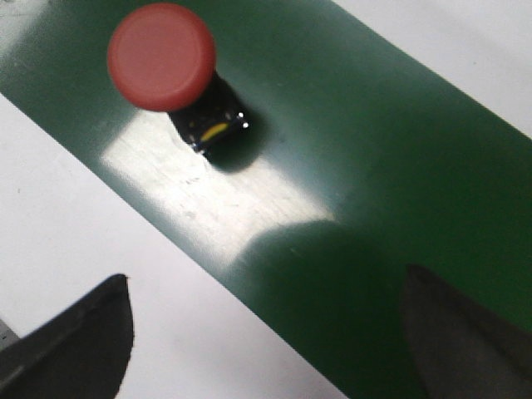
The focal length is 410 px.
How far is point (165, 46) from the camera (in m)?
0.13
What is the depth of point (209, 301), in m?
0.27
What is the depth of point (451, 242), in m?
0.19
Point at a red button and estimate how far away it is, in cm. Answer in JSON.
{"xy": [161, 53], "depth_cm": 12.9}
